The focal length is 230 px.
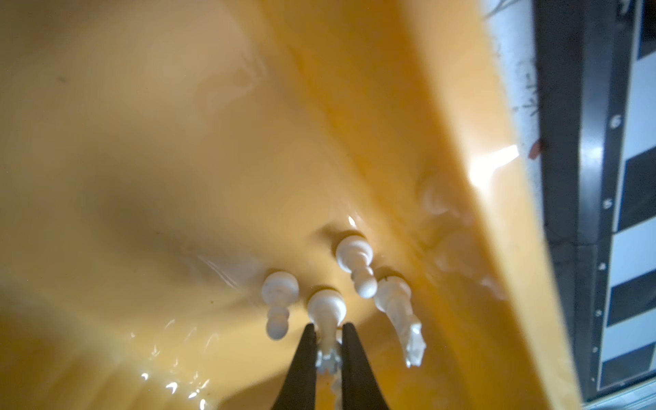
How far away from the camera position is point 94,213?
0.082 metres

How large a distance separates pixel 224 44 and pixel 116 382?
0.471ft

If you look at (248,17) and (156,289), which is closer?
(248,17)

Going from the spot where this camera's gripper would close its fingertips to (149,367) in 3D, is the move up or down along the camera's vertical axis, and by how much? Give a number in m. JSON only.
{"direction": "down", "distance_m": 0.025}

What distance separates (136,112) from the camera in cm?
7.1

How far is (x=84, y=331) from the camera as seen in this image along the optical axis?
10.2 cm

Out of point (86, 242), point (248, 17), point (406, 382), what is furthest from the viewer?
point (406, 382)

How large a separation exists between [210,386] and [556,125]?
198mm

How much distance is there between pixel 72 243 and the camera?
0.283ft

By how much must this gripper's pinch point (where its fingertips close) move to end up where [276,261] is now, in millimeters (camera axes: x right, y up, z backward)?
(-21, 28, -4)

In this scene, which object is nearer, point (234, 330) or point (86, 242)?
point (86, 242)

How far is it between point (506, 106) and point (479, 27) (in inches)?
1.12

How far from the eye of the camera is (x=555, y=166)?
9.2 cm

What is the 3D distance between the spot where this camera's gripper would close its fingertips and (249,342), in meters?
0.047

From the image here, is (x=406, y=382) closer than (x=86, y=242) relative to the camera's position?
No

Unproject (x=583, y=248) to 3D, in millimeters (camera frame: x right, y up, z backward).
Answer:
(110, -18, -99)

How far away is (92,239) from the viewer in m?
0.086

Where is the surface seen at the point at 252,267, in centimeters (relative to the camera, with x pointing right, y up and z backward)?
(-3.2, -2.5, -9.8)

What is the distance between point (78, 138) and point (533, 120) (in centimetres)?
16.0

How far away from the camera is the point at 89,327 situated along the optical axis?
0.334 feet

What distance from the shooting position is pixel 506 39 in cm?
7.7

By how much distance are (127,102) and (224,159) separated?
3.1 cm

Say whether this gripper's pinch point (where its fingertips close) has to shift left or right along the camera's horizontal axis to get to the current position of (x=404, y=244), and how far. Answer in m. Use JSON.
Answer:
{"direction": "right", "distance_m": 0.034}

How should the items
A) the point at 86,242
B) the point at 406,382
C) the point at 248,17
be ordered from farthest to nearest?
the point at 406,382, the point at 86,242, the point at 248,17

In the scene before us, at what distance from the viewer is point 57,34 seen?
0.203 feet

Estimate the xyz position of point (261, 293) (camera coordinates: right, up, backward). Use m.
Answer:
(-0.030, -0.038, -0.104)

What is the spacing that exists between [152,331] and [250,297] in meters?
0.049
